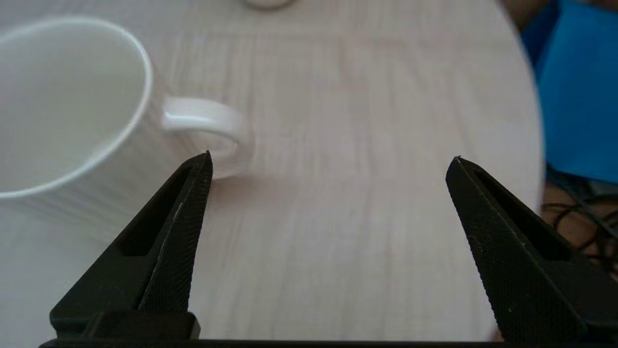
Find the depth of the side handle @ (x=207, y=123). (in mm) Leave out the unit.
147
The point at (x=391, y=217) is less than 300mm from camera, true? Return a boolean.
True
How far is the point at (x=558, y=166) from me, looking through this camera, in mm? Leave out the unit.
456
Find the depth of the point at (x=11, y=247). (in mm) Leave out the unit.
193
Given the point at (x=51, y=82) and the point at (x=147, y=21), return the one farther from the camera.
point at (x=147, y=21)
What's the camera's distance to the point at (x=375, y=187), in mm? Leave out the unit.
208
